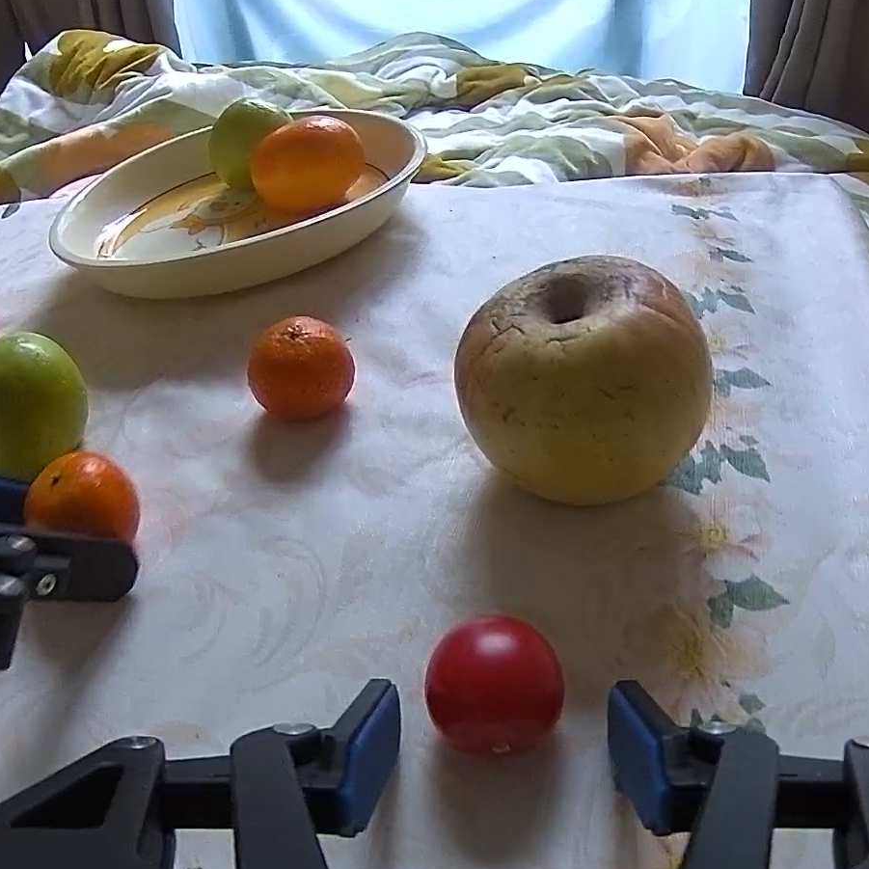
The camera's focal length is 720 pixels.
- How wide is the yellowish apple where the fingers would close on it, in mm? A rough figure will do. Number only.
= 65
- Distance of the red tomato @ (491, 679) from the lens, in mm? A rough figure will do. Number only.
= 134
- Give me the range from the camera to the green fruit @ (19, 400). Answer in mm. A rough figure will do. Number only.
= 197
